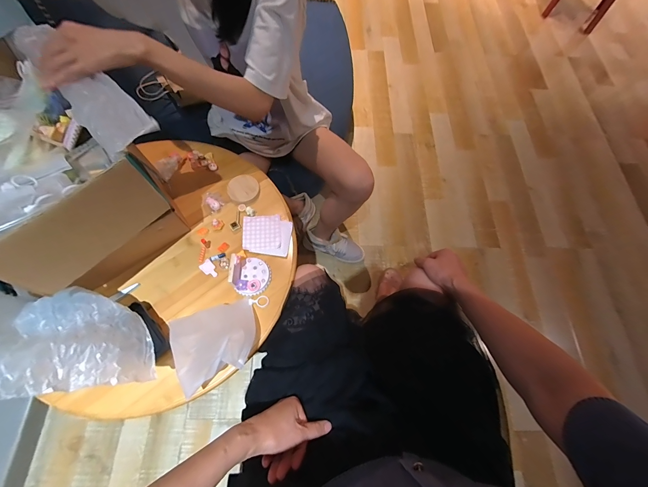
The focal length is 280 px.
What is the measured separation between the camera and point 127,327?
17.35 inches

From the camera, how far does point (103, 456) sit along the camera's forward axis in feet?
2.769

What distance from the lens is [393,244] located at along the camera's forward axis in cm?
113.3

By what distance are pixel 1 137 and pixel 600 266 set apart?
1708 mm

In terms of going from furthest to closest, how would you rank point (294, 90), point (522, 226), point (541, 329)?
point (522, 226), point (541, 329), point (294, 90)

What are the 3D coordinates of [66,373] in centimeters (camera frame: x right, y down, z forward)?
(-33.6, 16.9, 36.6)

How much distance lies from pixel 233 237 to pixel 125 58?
0.336 meters

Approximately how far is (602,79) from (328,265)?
5.343 ft

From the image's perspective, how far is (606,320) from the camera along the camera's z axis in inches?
40.27

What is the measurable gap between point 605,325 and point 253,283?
1.274 meters

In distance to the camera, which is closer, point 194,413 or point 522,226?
point 194,413

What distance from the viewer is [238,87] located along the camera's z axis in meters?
0.534

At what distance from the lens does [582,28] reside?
57.85 inches

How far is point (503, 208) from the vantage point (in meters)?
1.179

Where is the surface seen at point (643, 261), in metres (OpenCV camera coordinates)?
(1.201, 0.067, 1.055)

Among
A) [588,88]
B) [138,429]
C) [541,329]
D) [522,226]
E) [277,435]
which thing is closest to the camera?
[277,435]

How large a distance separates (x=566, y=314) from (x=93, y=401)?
55.23 inches

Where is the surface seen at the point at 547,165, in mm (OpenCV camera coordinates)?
(966, -335, 1214)

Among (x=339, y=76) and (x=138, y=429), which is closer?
(x=138, y=429)

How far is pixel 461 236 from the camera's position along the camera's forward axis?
1.156m

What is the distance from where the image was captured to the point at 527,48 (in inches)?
58.77

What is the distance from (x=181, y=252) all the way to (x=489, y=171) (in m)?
1.261

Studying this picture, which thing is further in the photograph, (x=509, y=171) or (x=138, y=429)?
(x=509, y=171)
